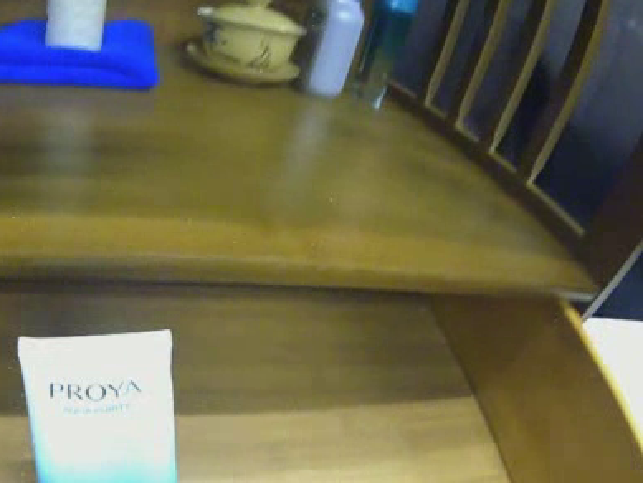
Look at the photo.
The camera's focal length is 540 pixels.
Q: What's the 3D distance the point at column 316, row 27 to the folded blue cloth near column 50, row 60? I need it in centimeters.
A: 20.4 cm
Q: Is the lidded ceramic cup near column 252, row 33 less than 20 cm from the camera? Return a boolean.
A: false
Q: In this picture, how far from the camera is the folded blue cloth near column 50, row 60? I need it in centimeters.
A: 30.8 cm
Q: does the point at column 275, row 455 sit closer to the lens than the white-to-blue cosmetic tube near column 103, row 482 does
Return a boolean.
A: false
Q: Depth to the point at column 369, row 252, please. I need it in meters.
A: 0.244 m
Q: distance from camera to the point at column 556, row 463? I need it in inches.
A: 11.5 in
